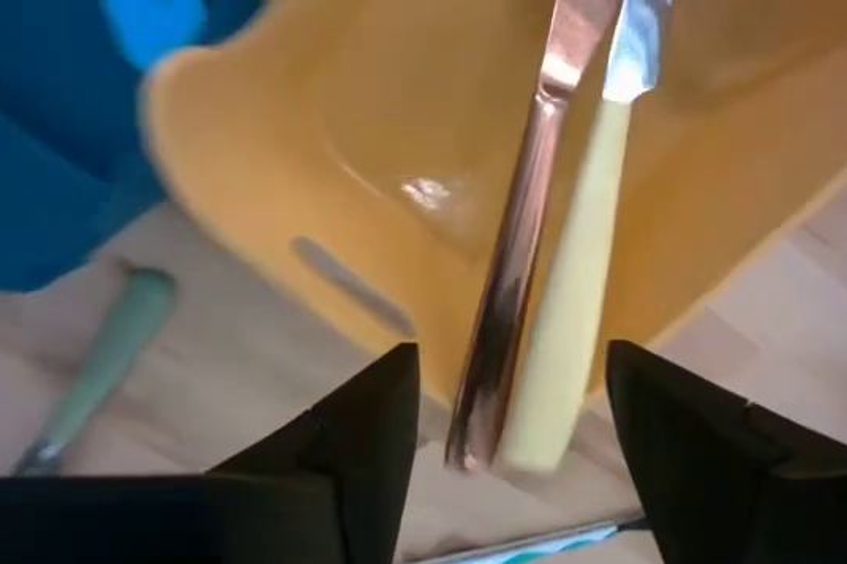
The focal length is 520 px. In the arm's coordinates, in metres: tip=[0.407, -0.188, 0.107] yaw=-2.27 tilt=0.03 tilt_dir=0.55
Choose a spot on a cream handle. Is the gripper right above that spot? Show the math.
Cream handle: pixel (552, 381)
Where the gripper would land: (515, 293)
Offset right in the image: about 0.010 m
Offset up in the image: about -0.021 m
Image right, in the arm's axes = (cos(yaw), sin(yaw)) = (cos(-2.27), sin(-2.27)) = (-0.644, -0.765)
Image up, in the arm's axes = (-sin(yaw), cos(yaw)) = (0.765, -0.644)
Move = offset right * image right + offset up * image up = 0.010 * (-0.644, -0.765) + (-0.021) * (0.765, -0.644) = (-0.023, 0.006) m
Target = tip + move = (0.407, -0.188) + (-0.023, 0.006) = (0.384, -0.182) m
Distance to move = sqrt((-0.023)^2 + 0.006^2) = 0.024 m
Lined up (within 0.02 m)? 0.024 >= 0.02, so no
